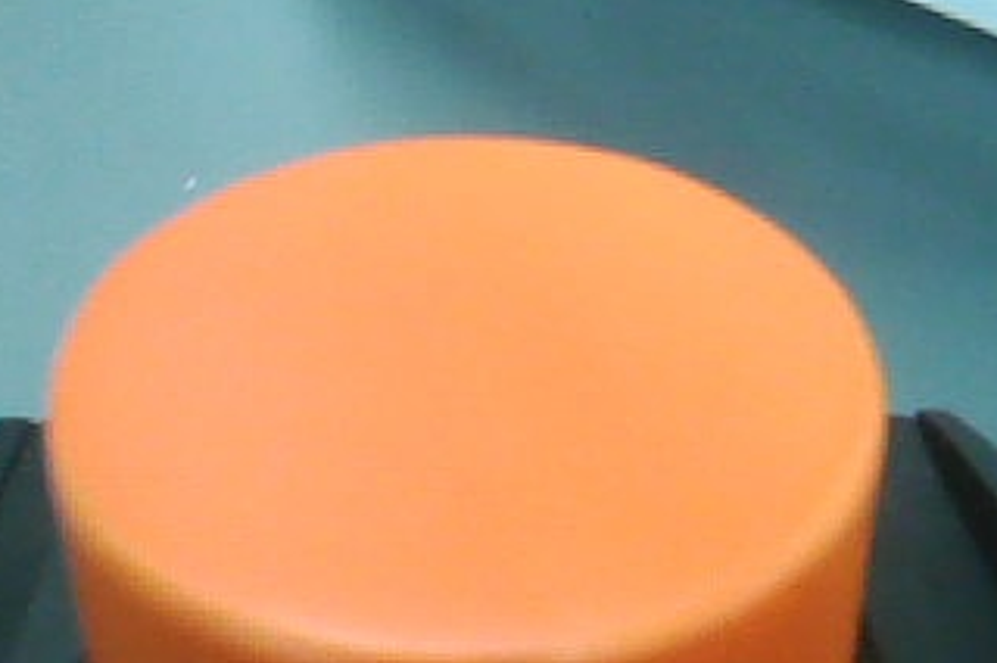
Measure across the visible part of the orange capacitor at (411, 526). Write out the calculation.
True span ≈ 4.1 cm
Endpoints: (63, 526), (873, 526)
Apparent span = 873 - 63 = 810 px
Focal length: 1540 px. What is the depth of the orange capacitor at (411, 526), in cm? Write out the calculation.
Distance from the camera = focal length · true span / apparent span = 1540 · 4.1 / 810 = 7.8 cm
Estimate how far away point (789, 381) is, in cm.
8.3
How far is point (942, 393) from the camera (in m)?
1.19
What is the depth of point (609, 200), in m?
0.09
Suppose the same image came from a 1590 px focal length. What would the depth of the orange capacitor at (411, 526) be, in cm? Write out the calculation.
Distance from the camera = focal length · true span / apparent span = 1590 · 4.1 / 810 = 8.0 cm
